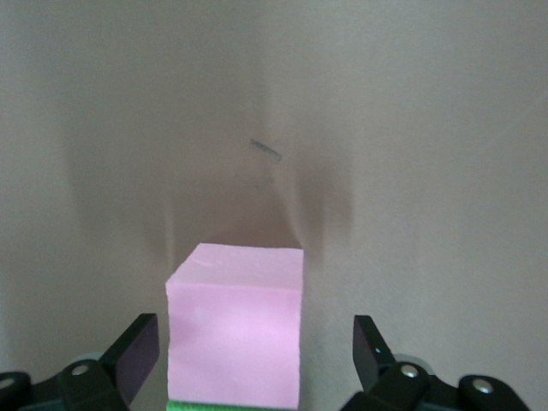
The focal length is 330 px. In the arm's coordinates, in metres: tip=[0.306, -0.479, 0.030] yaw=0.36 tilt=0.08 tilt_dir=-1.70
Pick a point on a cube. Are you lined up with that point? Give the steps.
Cube: at (235, 334)
Where the gripper would land: (255, 334)
Gap right in the image ≈ -0.007 m
Gap up in the image ≈ 0.010 m
Image right, in the arm's axes = (cos(yaw), sin(yaw)) = (cos(0.36), sin(0.36)) = (0.936, 0.352)
Image up, in the arm's axes = (-sin(yaw), cos(yaw)) = (-0.352, 0.936)
Move = gap right × image right + gap up × image up = -0.007 × (0.936, 0.352) + 0.010 × (-0.352, 0.936) = (-0.010, 0.007) m
Goal = tip + move = (0.306, -0.479) + (-0.010, 0.007) = (0.296, -0.472) m
Distance to move = √((-0.010)² + 0.007²) = 0.012 m
Lined up (within 0.02 m)? 0.012 < 0.02, so yes
